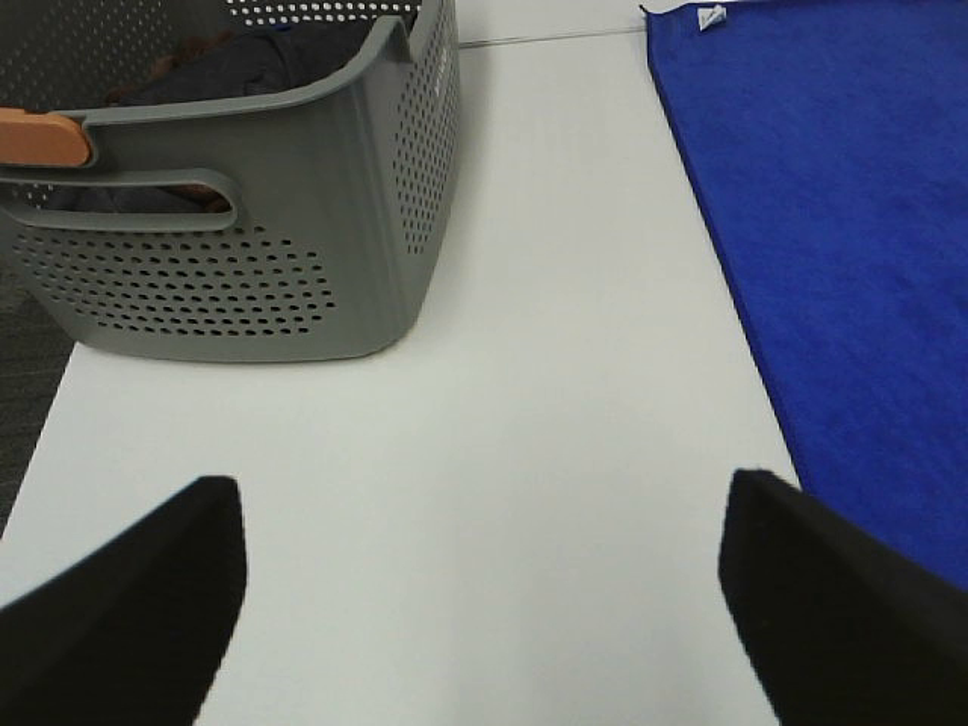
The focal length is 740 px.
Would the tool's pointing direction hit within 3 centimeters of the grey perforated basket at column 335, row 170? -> no
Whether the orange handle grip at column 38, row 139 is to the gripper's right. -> no
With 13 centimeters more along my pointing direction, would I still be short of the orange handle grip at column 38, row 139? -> yes
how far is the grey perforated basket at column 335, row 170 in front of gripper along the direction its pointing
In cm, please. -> Around 25.2 centimeters to go.
